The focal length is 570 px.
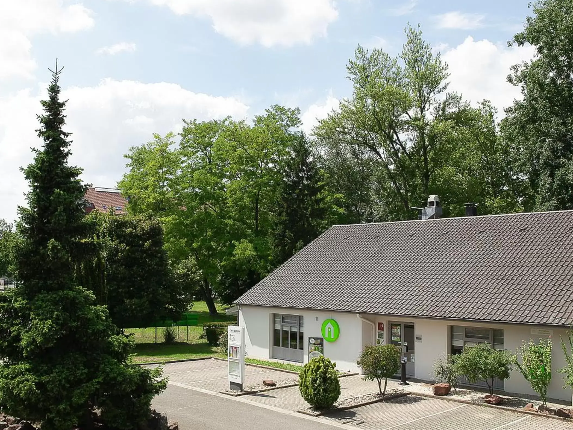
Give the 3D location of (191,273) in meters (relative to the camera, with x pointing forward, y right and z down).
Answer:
(33.27, -5.51, 3.40)

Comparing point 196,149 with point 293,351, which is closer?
point 293,351

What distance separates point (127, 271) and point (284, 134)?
17.1m

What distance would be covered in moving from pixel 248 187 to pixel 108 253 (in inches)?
524

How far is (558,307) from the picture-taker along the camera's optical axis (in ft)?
57.5

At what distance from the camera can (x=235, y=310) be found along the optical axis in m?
28.7

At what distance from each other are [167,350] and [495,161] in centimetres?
2641

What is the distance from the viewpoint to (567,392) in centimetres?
1747

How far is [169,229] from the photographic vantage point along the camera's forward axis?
132 feet

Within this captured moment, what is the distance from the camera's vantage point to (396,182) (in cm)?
4369

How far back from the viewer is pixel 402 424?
15.1 m

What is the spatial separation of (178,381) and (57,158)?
12.0m

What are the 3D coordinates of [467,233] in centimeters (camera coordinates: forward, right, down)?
(2473, 771, 80)

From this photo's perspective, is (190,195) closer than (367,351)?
No

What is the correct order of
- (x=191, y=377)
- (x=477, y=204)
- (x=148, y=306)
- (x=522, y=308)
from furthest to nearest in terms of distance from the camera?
1. (x=477, y=204)
2. (x=148, y=306)
3. (x=191, y=377)
4. (x=522, y=308)

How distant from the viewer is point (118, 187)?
144 feet

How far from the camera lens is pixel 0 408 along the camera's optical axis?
10.8 m

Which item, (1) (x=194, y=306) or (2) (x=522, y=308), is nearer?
(2) (x=522, y=308)

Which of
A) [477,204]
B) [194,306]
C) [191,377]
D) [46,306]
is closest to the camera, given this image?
[46,306]

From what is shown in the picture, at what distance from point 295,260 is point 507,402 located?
1367cm

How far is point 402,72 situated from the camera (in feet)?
142

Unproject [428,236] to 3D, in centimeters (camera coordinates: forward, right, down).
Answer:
(2604, 640, 97)

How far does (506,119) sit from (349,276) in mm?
19014
